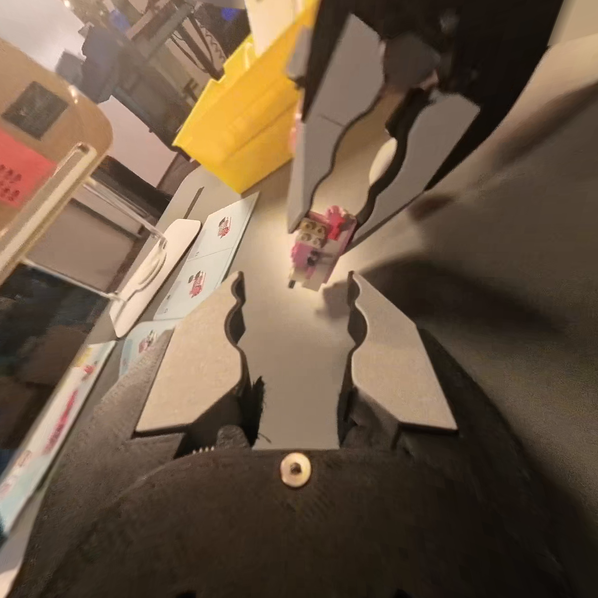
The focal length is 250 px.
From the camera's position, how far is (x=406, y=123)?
12.9 cm

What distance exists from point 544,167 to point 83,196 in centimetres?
447.7

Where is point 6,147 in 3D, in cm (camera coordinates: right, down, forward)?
(-37.2, -19.2, 31.9)

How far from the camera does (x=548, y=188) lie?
135mm

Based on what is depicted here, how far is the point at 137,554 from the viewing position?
0.131 ft

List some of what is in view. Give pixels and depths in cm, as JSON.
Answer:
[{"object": "yellow bin", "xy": [246, 129], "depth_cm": 29.9}, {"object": "model", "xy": [320, 249], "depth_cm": 16.7}, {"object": "bench", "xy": [291, 356], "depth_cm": 18.3}]

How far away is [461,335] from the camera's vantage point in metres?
0.127

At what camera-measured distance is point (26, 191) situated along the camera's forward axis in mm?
327

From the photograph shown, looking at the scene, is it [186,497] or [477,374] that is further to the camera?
[477,374]

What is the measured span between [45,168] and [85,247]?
152.45 inches

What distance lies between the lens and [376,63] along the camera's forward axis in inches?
4.31

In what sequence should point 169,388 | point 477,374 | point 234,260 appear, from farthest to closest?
point 234,260
point 477,374
point 169,388

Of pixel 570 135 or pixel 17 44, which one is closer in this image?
pixel 570 135

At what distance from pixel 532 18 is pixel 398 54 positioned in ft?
0.161

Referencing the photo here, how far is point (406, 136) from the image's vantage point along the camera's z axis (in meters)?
0.129

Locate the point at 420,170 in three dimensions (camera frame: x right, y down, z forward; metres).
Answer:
(0.066, -0.070, 0.137)

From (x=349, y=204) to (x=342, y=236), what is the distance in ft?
0.257

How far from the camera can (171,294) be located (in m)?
0.353
